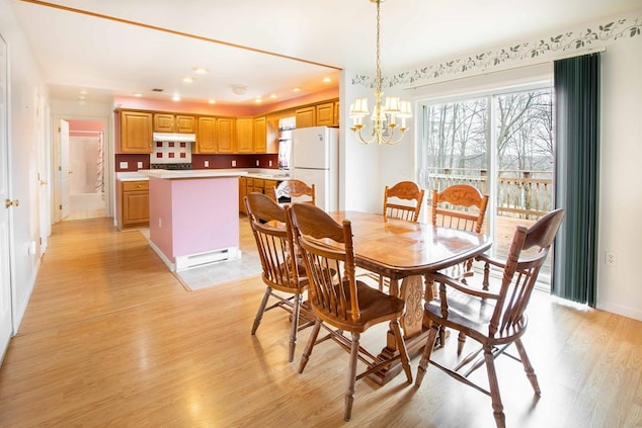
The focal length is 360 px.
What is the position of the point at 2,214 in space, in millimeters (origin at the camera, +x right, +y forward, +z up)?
(-1983, 2266, 0)

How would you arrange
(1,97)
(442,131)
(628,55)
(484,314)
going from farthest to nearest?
(442,131)
(628,55)
(1,97)
(484,314)

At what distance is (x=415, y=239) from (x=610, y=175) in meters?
1.91

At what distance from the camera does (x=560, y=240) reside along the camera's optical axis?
3.17 metres

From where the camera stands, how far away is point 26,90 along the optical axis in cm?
339

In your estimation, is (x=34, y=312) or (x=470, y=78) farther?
(x=470, y=78)

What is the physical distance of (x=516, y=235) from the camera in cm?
144

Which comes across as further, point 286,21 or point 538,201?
point 538,201

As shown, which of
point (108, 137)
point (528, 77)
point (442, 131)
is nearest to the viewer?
point (528, 77)

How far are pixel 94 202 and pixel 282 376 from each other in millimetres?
8966

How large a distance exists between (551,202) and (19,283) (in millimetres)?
4624

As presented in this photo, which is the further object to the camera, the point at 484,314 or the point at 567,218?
the point at 567,218

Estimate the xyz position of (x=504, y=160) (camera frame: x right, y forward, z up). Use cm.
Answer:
(195, 387, 57)

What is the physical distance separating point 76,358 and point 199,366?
78cm

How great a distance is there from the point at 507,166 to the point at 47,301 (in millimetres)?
4550

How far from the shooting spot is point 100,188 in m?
9.54

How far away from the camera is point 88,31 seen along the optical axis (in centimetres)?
336

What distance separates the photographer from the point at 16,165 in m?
2.73

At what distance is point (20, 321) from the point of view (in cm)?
269

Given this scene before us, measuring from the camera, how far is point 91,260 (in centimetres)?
434

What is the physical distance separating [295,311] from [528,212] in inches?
113

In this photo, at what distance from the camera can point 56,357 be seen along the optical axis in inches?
87.6

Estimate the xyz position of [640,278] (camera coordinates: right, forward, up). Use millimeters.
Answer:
(2483, 2830, -503)
